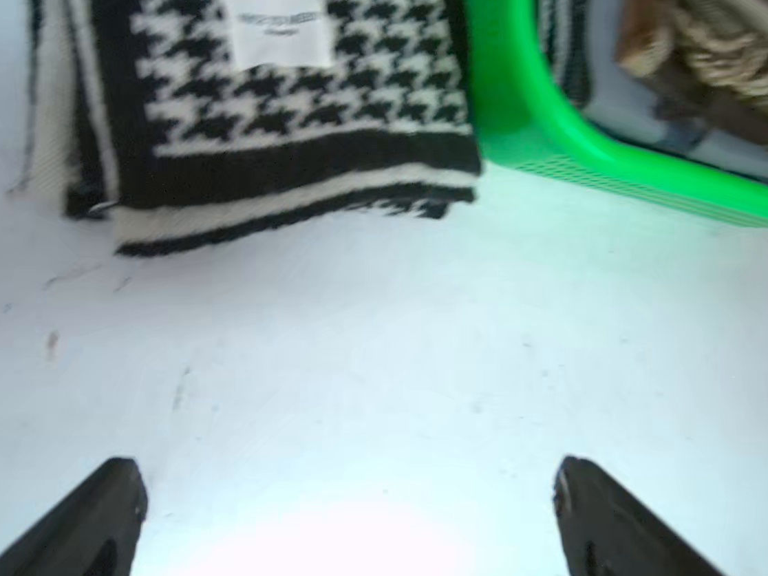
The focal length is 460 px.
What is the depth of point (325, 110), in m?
0.208
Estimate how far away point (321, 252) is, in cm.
24.8
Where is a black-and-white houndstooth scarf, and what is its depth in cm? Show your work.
Position in the image: (257, 27)
Endpoints: (33, 38), (464, 29)
Apparent size = sqrt((464 - 33)**2 + (38 - 29)**2) = 431 px
True size ~ 21.3 cm
Depth = focal length * true size / apparent size = 460 * 21.3 / 431 = 22.7 cm
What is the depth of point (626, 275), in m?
0.330
